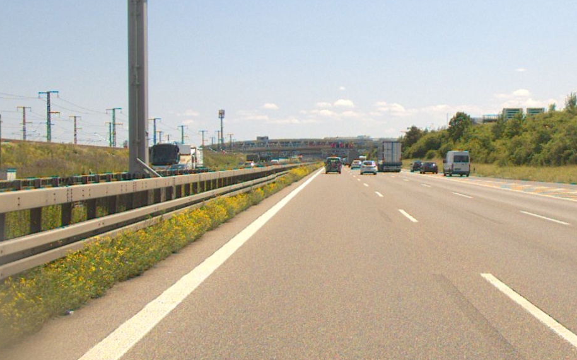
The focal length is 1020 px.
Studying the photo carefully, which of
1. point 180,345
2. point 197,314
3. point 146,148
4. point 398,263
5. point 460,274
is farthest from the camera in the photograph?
point 146,148

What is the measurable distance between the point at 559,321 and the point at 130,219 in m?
7.54

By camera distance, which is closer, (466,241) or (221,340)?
(221,340)

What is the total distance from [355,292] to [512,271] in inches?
121

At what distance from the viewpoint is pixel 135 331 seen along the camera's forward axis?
352 inches

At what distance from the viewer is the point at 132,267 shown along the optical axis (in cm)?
1293

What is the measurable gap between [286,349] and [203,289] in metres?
3.70

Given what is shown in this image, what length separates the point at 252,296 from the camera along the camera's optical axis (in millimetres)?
11178

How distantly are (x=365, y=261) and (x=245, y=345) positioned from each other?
274 inches

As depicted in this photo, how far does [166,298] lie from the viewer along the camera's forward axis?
36.0 feet

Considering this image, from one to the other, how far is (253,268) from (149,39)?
1235cm

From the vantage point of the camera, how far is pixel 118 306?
10.5 meters

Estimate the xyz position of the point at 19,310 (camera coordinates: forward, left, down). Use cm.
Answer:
(850, 219, 102)

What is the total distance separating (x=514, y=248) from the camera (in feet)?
55.3

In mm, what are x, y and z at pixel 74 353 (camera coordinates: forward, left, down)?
(7948, 1630, 1265)

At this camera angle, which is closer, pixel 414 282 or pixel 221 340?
pixel 221 340

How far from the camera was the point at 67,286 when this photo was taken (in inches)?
399

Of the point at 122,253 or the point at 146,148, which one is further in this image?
the point at 146,148

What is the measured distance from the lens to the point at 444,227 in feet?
72.9

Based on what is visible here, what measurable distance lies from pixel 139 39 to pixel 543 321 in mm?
17060

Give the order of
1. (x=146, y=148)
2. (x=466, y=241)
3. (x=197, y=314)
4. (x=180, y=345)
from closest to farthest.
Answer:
(x=180, y=345) < (x=197, y=314) < (x=466, y=241) < (x=146, y=148)

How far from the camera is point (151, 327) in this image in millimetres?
9182

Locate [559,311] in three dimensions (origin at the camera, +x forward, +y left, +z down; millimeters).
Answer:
(9966, -2687, 1253)
